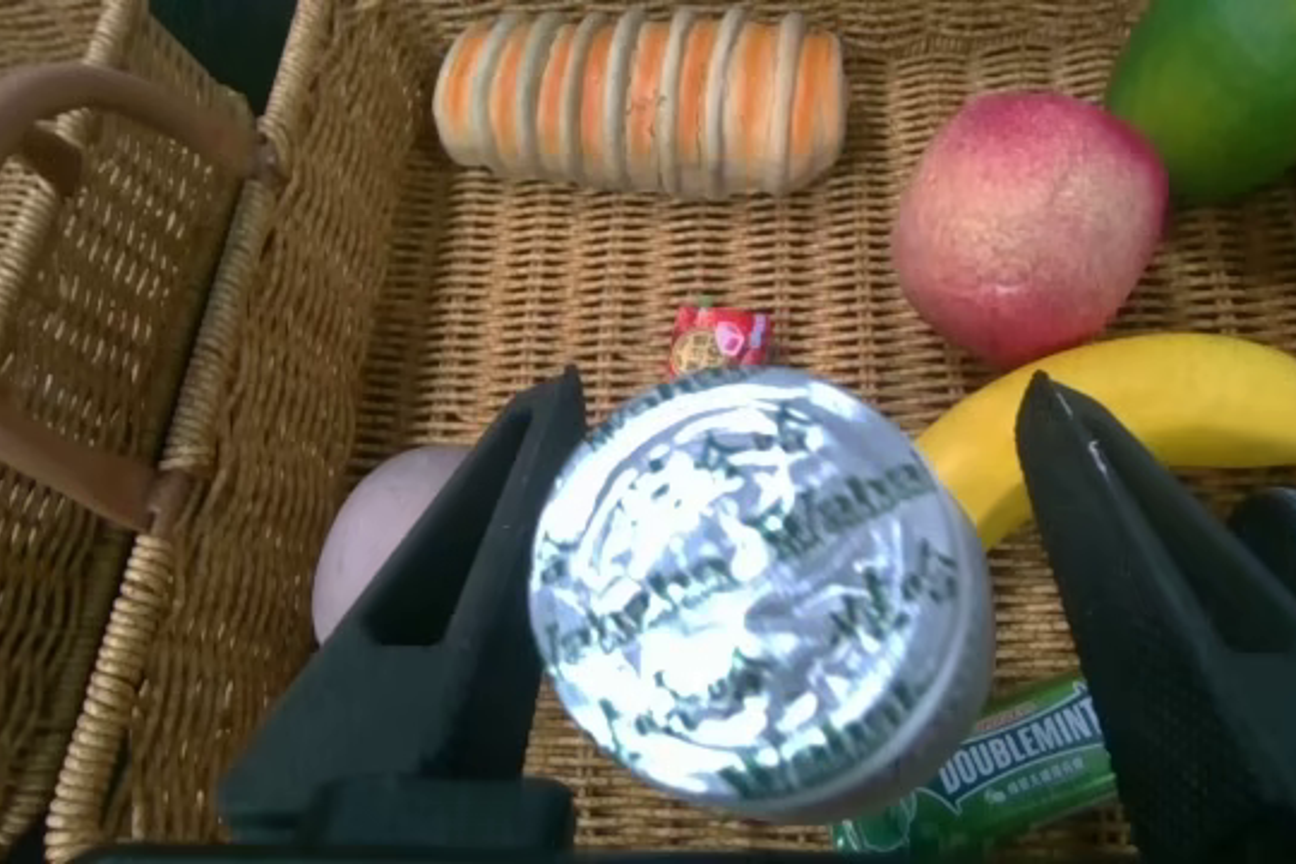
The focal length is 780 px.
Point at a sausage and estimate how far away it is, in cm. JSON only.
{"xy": [685, 106], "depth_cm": 25.3}
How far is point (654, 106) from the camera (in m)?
0.25
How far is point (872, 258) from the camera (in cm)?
27.0
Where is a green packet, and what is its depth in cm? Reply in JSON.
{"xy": [1026, 776], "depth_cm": 18.6}
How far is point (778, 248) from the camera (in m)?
0.27
